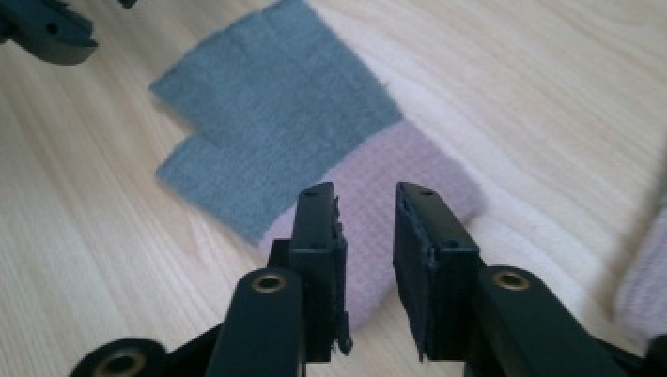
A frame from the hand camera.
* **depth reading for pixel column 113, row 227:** 18.4 centimetres
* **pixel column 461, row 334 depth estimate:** 7.4 centimetres
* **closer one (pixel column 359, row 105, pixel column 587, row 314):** pixel column 587, row 314
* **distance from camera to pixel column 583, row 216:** 16.8 centimetres
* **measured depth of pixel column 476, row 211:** 17.0 centimetres
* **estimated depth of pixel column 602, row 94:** 18.7 centimetres
